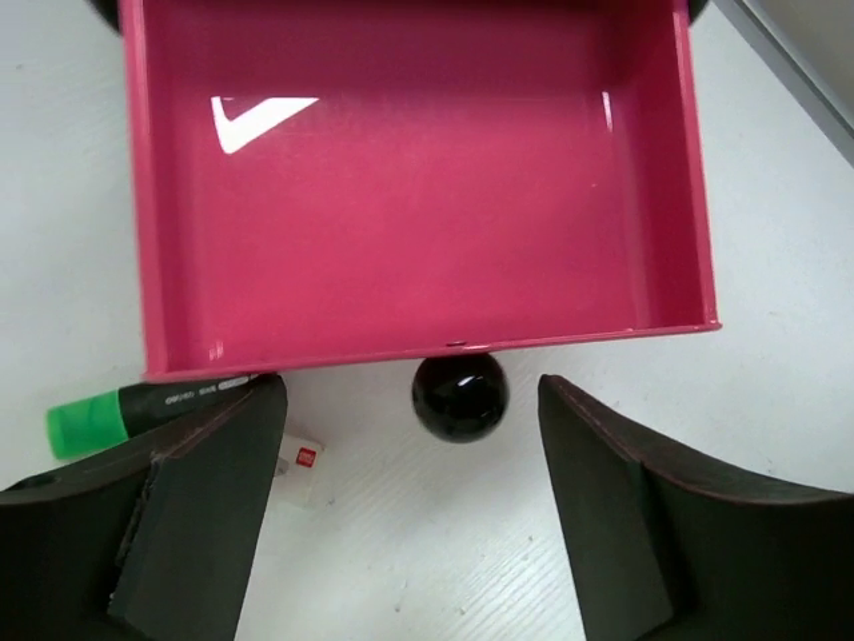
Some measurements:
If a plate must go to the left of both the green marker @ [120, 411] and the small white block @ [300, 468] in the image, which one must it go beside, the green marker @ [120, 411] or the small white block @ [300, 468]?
The green marker.
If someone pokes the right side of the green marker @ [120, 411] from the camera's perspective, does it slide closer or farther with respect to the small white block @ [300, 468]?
Farther.
